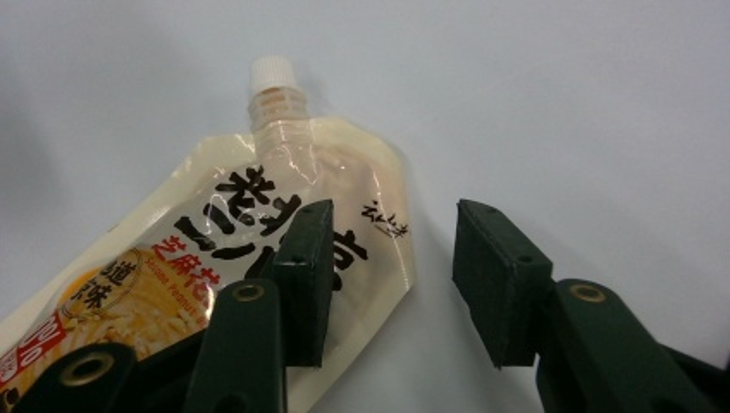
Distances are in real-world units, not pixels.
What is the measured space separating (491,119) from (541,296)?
9.0 cm

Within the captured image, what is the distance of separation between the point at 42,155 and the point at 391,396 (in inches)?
6.51

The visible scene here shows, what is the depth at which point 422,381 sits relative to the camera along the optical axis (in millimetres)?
105

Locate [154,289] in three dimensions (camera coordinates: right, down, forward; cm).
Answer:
(-6.0, 2.4, 10.7)

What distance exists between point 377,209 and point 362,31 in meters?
0.095

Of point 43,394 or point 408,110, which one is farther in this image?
point 408,110

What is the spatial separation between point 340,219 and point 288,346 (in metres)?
0.056

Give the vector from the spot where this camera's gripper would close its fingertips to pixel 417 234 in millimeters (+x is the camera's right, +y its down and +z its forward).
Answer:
(9, 3, 12)

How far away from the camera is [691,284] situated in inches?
4.35

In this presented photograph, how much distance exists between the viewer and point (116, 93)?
0.540ft

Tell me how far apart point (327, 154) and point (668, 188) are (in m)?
0.116

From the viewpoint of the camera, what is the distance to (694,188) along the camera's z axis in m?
0.123

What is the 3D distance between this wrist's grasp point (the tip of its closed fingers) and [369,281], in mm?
17

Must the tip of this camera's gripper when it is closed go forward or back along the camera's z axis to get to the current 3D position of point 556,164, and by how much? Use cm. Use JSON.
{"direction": "forward", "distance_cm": 1.9}

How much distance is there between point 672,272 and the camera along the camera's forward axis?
0.369ft

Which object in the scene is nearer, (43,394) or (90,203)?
(43,394)

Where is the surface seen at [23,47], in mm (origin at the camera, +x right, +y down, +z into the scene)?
(-167, -78, 183)

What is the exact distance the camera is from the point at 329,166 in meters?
0.130

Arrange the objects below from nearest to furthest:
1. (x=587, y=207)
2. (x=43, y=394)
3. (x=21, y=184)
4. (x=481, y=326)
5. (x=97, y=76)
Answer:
(x=43, y=394)
(x=481, y=326)
(x=587, y=207)
(x=21, y=184)
(x=97, y=76)

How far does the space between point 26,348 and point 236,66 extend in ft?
0.410

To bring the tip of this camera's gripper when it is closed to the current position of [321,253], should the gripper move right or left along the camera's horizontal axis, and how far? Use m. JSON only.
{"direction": "left", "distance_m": 0.018}

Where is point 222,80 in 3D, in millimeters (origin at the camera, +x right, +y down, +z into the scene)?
(-62, -55, 163)

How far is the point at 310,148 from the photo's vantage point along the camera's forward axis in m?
0.133

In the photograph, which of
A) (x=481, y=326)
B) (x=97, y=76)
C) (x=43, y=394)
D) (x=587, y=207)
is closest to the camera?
(x=43, y=394)

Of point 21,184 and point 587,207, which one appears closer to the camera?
point 587,207

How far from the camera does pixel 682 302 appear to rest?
0.109 meters

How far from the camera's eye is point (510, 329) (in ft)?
0.229
